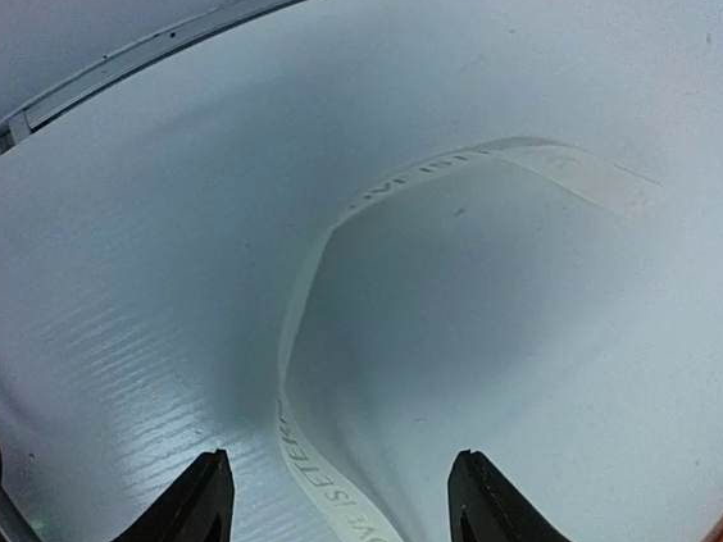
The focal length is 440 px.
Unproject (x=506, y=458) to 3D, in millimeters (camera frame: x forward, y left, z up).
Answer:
(181, -67, -86)

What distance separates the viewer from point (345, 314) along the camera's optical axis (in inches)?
6.48

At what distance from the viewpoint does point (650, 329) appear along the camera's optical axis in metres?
0.20

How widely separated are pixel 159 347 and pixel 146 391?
1.8cm

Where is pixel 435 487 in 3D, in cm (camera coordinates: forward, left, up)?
(17.4, -3.3, -9.5)

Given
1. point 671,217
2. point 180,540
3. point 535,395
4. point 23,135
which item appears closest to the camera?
point 180,540

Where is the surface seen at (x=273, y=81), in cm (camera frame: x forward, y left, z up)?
(15.8, 3.4, 7.5)

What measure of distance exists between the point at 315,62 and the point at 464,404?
15.4 centimetres

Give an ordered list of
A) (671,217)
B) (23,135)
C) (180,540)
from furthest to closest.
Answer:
(671,217) > (23,135) > (180,540)

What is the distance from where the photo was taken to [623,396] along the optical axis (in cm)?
19.7

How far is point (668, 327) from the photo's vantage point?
0.20 metres

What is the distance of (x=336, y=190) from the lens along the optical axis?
0.538 ft

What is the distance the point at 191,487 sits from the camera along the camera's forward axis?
0.07m

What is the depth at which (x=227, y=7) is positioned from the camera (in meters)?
0.16

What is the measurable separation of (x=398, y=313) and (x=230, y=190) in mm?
79

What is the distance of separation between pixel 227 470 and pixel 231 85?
0.14m

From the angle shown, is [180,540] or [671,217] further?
[671,217]

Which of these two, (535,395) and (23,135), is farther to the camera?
(535,395)

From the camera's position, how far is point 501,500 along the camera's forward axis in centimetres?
7.2

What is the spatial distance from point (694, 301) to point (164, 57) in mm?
307

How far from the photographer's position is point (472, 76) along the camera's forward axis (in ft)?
0.58

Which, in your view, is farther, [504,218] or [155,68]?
[504,218]

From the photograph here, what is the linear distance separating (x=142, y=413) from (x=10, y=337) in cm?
6.5
